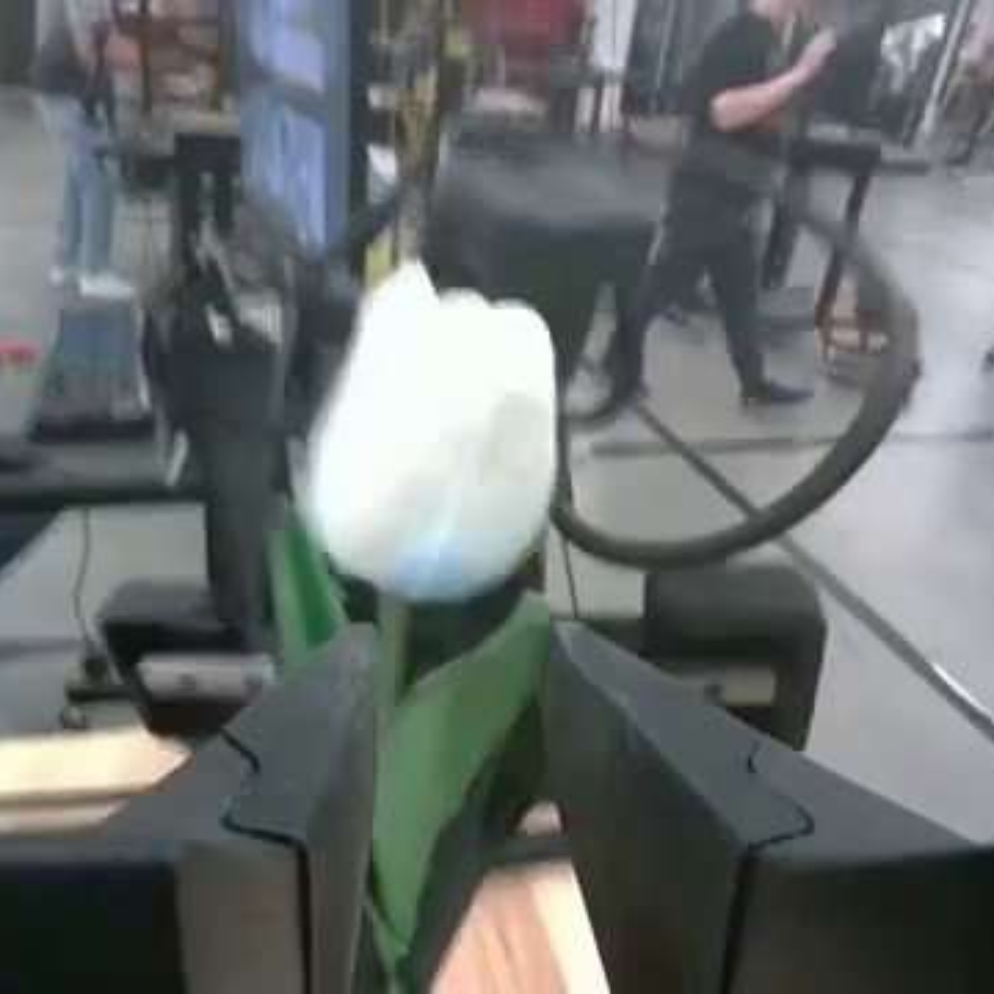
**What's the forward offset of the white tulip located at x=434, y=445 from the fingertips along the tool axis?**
0.031m from the fingertips.

